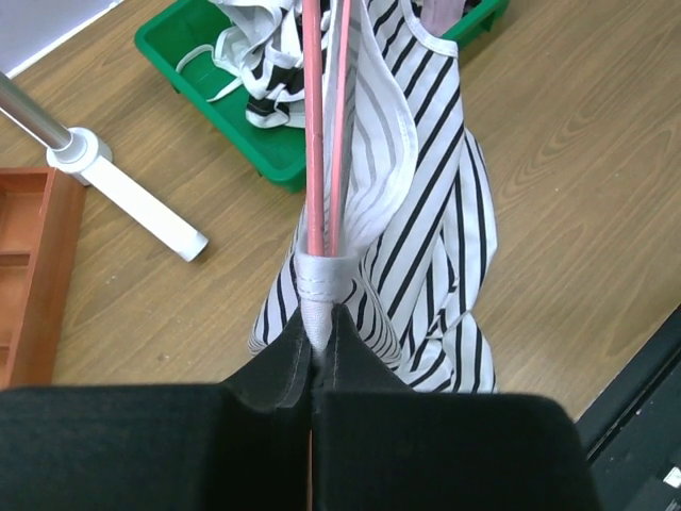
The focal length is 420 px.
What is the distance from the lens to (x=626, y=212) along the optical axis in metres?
0.418

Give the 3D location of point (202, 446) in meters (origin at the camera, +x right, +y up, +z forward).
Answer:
(-0.011, -0.015, 0.033)

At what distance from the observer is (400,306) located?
35.6cm

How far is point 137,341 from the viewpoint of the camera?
406 mm

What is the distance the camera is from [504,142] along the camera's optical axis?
446mm

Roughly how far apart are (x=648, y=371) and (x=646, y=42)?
0.369 metres

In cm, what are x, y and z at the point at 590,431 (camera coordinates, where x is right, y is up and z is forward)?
(22.0, -15.2, 36.7)

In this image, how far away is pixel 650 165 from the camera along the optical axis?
16.94 inches

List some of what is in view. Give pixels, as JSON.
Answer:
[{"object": "hanger", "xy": [316, 128]}]

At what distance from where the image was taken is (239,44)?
482mm

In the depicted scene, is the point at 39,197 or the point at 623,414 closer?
the point at 623,414

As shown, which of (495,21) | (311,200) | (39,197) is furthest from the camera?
(495,21)

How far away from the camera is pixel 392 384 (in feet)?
0.256

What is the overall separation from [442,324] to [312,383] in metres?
0.302

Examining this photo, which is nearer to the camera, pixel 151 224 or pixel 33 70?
pixel 151 224

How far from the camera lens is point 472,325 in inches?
14.83

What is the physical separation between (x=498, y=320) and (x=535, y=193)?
141 mm

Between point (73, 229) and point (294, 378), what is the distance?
449 mm
